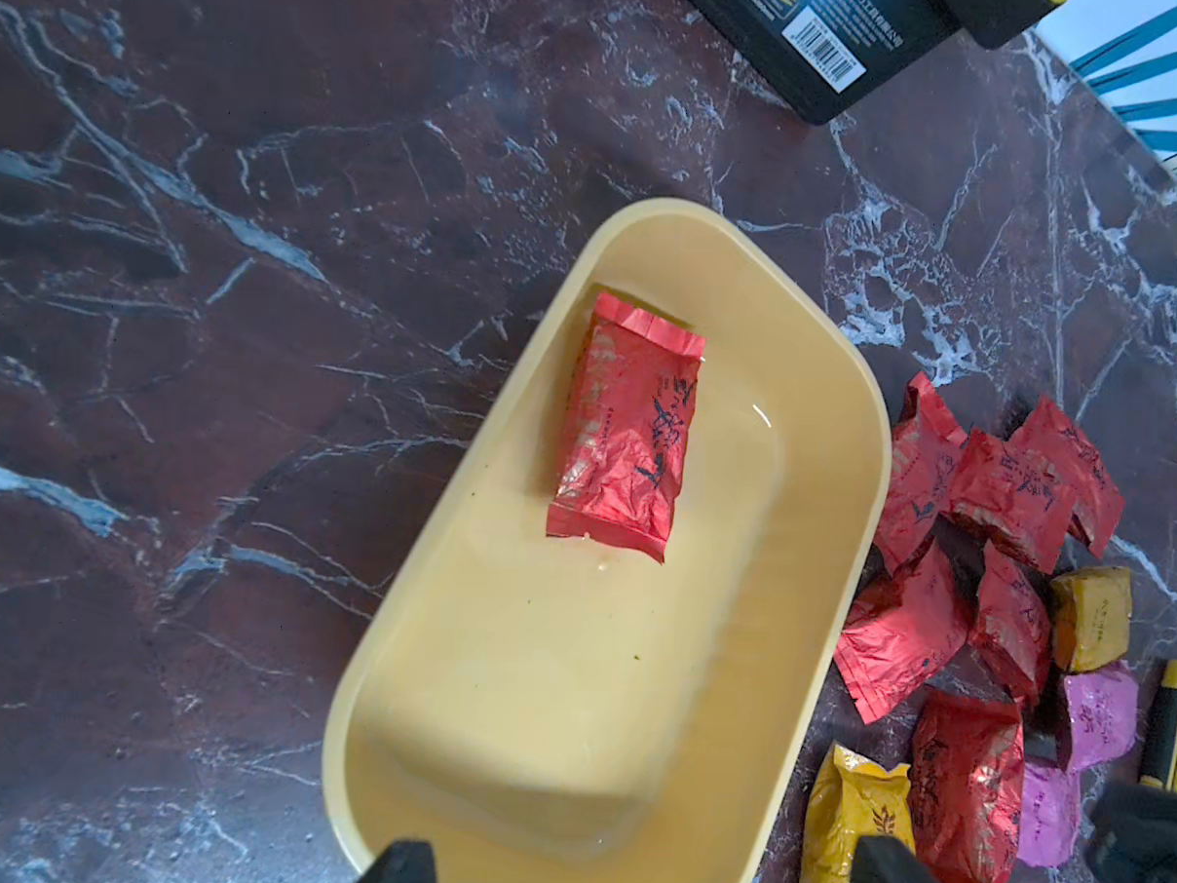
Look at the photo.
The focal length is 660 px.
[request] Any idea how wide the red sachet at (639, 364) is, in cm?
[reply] 5.1
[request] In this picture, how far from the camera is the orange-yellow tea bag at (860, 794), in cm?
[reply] 32.8
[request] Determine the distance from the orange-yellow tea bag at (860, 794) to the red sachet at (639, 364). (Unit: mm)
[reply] 228
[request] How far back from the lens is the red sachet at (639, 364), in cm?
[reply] 27.2
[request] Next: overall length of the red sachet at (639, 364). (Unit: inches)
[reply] 3.8
